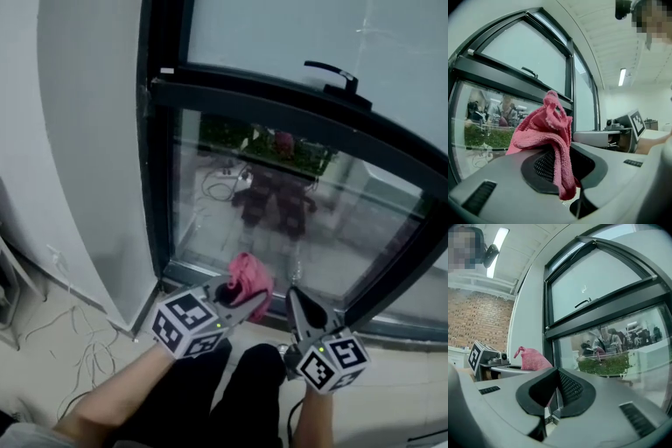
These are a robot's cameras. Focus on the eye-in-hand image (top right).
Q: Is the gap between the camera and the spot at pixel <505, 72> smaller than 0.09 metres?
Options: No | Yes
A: No
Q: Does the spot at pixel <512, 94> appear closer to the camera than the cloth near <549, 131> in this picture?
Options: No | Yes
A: No
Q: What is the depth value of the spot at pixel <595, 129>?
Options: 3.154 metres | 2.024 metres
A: 2.024 metres
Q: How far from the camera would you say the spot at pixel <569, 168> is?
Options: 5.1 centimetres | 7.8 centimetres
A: 7.8 centimetres
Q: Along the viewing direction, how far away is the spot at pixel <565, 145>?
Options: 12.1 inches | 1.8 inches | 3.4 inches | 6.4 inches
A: 3.4 inches
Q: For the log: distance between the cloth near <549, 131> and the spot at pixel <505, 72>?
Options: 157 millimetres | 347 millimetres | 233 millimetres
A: 347 millimetres
